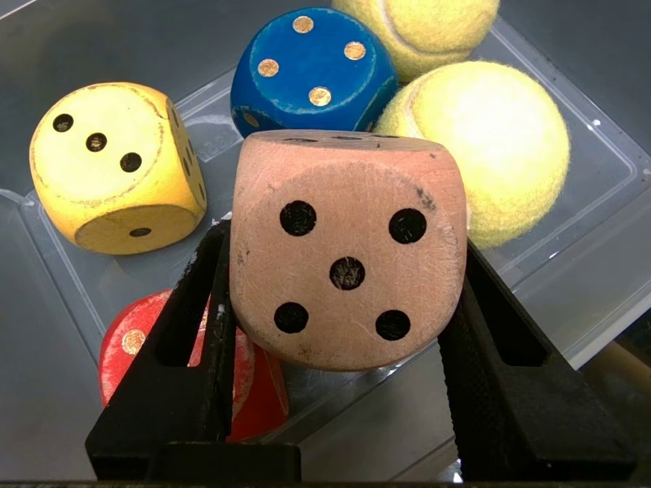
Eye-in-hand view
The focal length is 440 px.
As far as I can tell, the point at (480, 137) is 4.6 inches from the camera.
The Euclidean distance from the point at (114, 103) to the point at (465, 137) measures 4.9 inches.
The camera is separated from the point at (114, 95) by 6.3 inches.
Going straight from the point at (534, 174) to the point at (114, 95) covers 5.6 inches.
Measured from the camera, the point at (534, 174) is 4.8 inches away.
The 3D distance between the point at (72, 415) and the point at (480, 137) comes to 6.8 inches.
